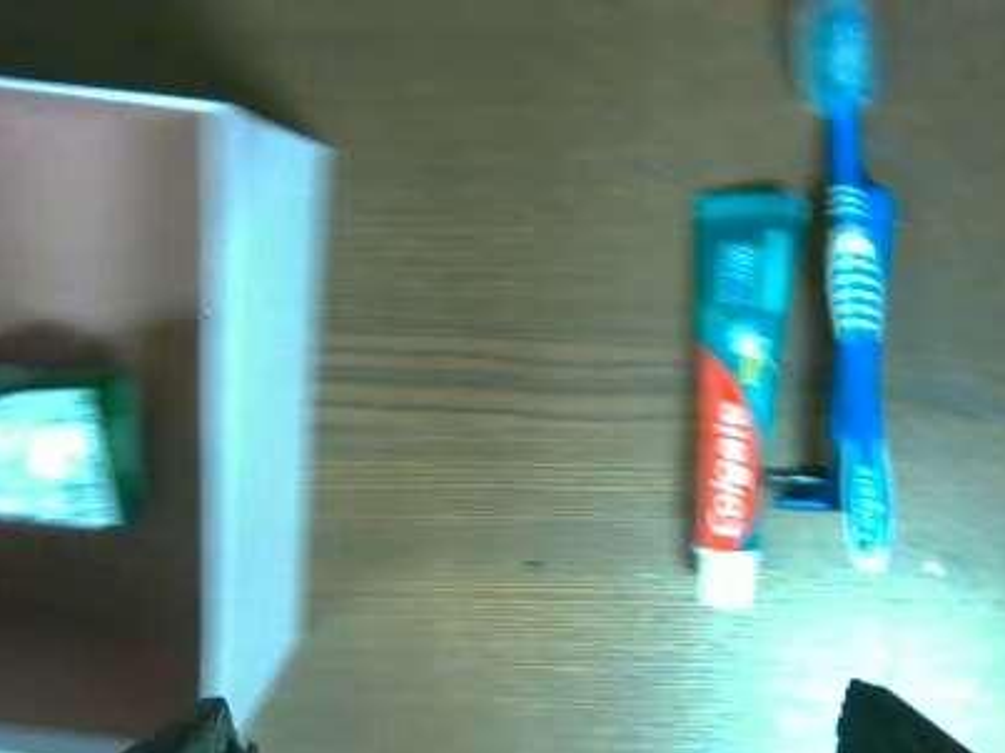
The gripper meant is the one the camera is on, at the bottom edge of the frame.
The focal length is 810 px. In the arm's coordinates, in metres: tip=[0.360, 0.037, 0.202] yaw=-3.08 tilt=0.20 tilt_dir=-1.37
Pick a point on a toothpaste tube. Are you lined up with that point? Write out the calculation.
Toothpaste tube: at (749, 225)
Spot straight below the gripper: (526, 410)
Error right in the picture ~ 0.075 m
Error up in the picture ~ 0.066 m
Picture right, in the arm's axes = (cos(yaw), sin(yaw)) = (cos(-3.08), sin(-3.08)) = (-0.998, -0.062)
Picture up, in the arm's axes = (-sin(yaw), cos(yaw)) = (0.062, -0.998)
Move = error right * picture right + error up * picture up = 0.075 * (-0.998, -0.062) + 0.066 * (0.062, -0.998) = (-0.071, -0.071) m
Goal = tip + move = (0.360, 0.037) + (-0.071, -0.071) = (0.289, -0.034) m
Length of the move = sqrt((-0.071)**2 + (-0.071)**2) = 0.100 m
Lined up (within 0.02 m)? 0.100 >= 0.02, so no
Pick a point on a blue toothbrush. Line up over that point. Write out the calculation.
Blue toothbrush: at (854, 248)
Spot straight below the gripper: (526, 410)
Error right in the picture ~ 0.106 m
Error up in the picture ~ 0.059 m
Picture right, in the arm's axes = (cos(yaw), sin(yaw)) = (cos(-3.08), sin(-3.08)) = (-0.998, -0.062)
Picture up, in the arm's axes = (-sin(yaw), cos(yaw)) = (0.062, -0.998)
Move = error right * picture right + error up * picture up = 0.106 * (-0.998, -0.062) + 0.059 * (0.062, -0.998) = (-0.102, -0.065) m
Goal = tip + move = (0.360, 0.037) + (-0.102, -0.065) = (0.258, -0.028) m
Length of the move = sqrt((-0.102)**2 + (-0.065)**2) = 0.121 m
Lined up to begin with (within 0.02 m)? 0.121 >= 0.02, so no
